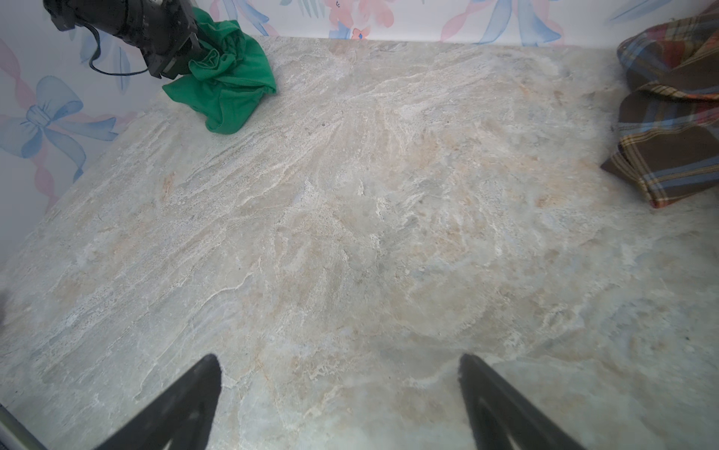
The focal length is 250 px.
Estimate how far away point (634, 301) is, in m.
0.236
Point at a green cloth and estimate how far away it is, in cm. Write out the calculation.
Pixel: (223, 89)
Edges: (188, 105), (246, 35)
Span in pixels = √((246 - 188)² + (105 - 35)²) = 91 px
Actual span ≈ 16.1 cm
Distance from the camera = focal length × actual span / span in pixels = 250 × 16.1 / 91 = 44.2 cm
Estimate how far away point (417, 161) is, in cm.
34.8
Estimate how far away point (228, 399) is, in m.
0.251
